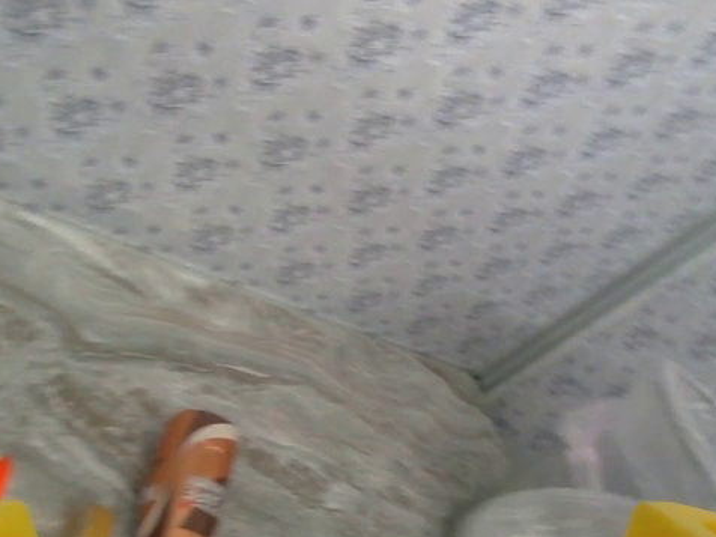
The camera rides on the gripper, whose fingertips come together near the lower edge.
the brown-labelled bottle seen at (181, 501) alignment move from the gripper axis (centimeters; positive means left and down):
9.8, 21.5
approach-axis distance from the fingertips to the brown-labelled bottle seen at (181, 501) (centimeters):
23.6
